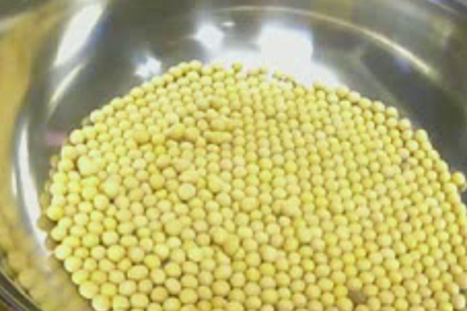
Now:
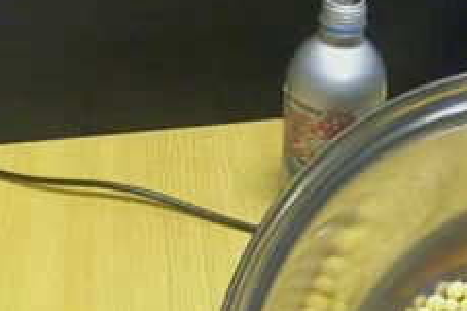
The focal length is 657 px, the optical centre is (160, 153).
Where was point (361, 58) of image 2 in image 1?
out of view
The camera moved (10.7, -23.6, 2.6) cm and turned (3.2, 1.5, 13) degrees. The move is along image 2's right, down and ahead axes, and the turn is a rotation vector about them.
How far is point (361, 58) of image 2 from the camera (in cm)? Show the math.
Match in image 1: out of view, so can't triangulate
Depth ~ 34.8 cm
